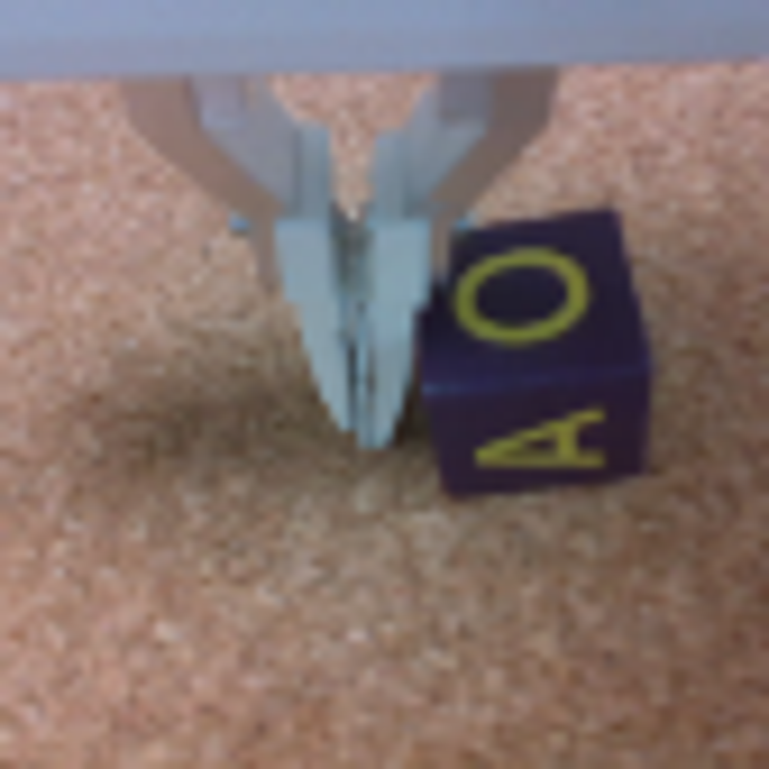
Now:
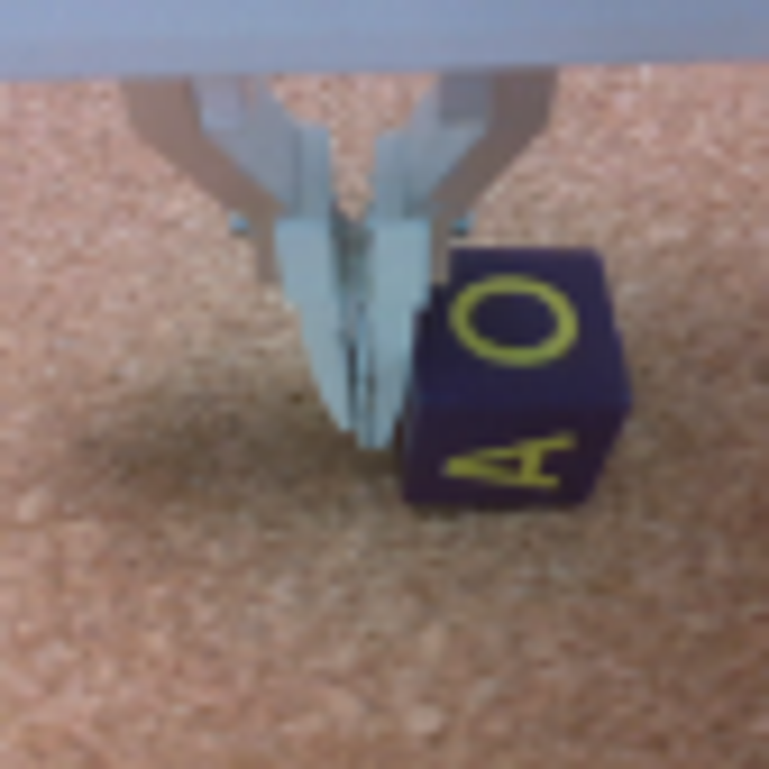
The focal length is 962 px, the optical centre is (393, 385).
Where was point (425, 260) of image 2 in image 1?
moved
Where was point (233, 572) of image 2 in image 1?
[612, 570]
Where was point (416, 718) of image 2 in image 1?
out of view
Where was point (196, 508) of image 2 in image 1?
[551, 499]
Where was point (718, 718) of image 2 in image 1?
out of view
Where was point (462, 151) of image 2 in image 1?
moved
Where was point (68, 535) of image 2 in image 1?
[411, 532]
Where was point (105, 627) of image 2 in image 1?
[477, 633]
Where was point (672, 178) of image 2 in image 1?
out of view
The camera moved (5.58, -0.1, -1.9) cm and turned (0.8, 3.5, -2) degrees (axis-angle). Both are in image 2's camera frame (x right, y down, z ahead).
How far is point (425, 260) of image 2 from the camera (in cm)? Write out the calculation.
Match in image 1: it moved, so can't triangulate
Depth ≈ 20.1 cm
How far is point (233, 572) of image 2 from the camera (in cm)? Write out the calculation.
Match in image 1: (612, 570)
Lens distortion: small
With the camera's turn undone = (612, 570) rotated by (-0.8, -3.5, 2) degrees = (545, 588)
Parallax in x = 545 - 233 = 312 px
Pixels from centre = 545 - 393 = 152 px
Depth = (focal length * move right - pixels from centre * move ahead) / parallax = (962 * 5.58 - 152 * (-1.9)) / 312 = (5367.96 - (-288.8)) / 312 = 5656.76 / 312 = 18.1 cm
